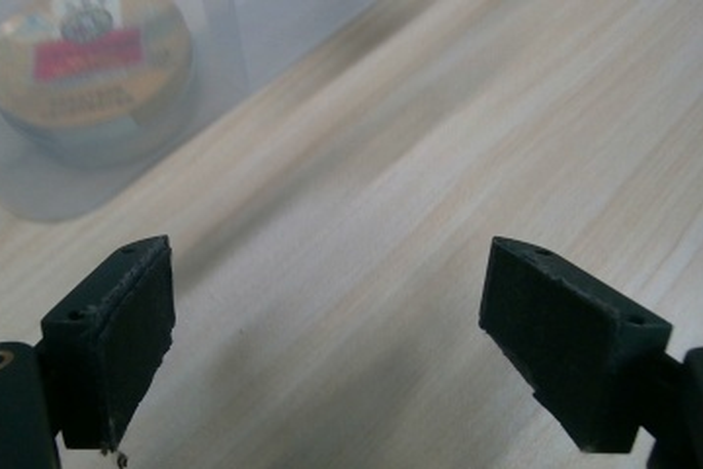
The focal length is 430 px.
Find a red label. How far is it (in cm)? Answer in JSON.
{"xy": [88, 53], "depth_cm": 14.5}
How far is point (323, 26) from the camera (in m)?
0.185
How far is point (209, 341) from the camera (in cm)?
13.1
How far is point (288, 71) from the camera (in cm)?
17.6
